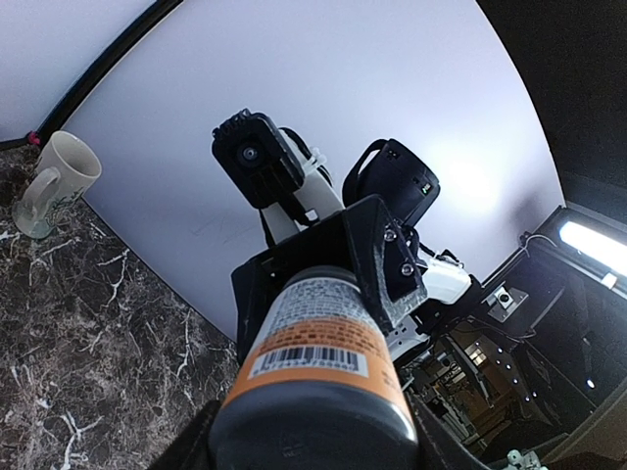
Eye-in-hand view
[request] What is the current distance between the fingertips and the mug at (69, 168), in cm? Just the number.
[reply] 41.1
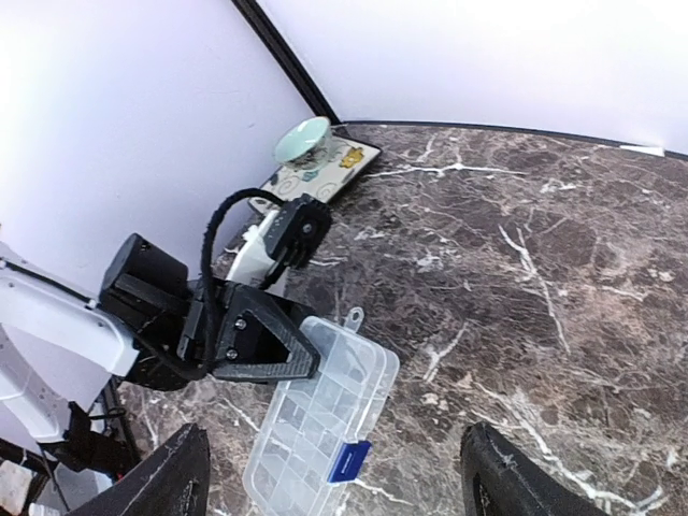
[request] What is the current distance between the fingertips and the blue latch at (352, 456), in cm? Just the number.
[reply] 9.1
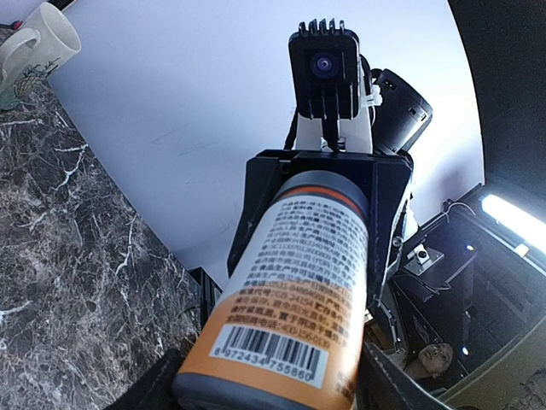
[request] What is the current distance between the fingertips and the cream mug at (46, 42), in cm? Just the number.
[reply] 39.3
